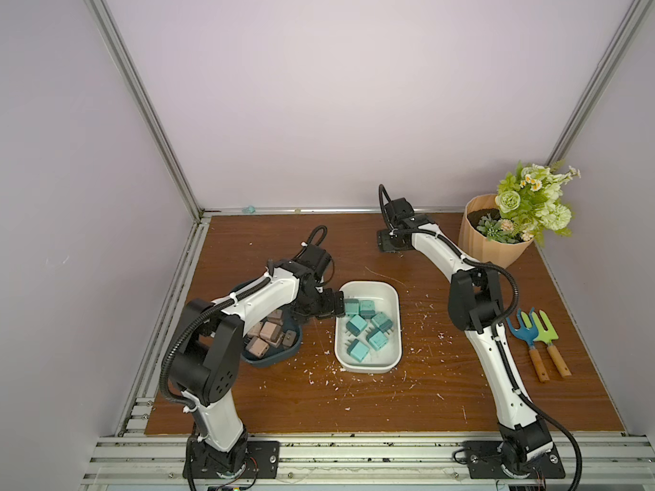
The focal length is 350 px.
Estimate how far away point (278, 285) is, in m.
0.616
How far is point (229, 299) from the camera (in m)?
0.525
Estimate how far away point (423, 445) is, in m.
0.777
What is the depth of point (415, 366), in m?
0.882
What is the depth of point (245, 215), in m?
1.249
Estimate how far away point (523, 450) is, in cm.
64.1
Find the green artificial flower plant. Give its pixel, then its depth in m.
(529, 206), 0.863 m
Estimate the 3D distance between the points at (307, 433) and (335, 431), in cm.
6.4
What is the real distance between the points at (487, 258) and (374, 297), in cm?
33.4
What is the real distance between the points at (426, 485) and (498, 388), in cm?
26.5
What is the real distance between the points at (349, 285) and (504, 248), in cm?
42.6
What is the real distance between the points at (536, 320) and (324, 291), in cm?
60.0
